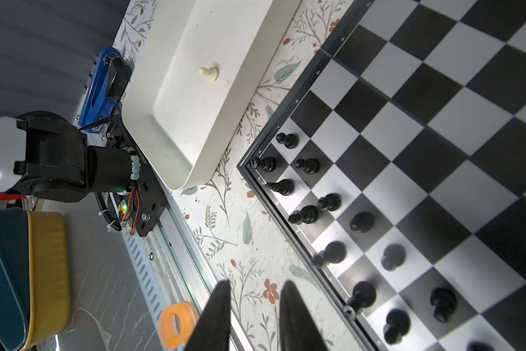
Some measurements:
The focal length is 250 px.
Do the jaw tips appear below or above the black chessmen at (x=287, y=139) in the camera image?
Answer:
Below
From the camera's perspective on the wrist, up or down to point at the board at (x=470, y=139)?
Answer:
up
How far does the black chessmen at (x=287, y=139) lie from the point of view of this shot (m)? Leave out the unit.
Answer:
0.21
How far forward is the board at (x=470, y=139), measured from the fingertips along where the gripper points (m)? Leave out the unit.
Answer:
0.07
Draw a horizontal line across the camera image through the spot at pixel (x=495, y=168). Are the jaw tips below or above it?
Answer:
Below
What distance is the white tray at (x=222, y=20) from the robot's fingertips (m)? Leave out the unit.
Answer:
0.30
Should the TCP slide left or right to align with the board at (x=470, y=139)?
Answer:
right
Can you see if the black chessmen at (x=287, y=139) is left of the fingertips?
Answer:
No
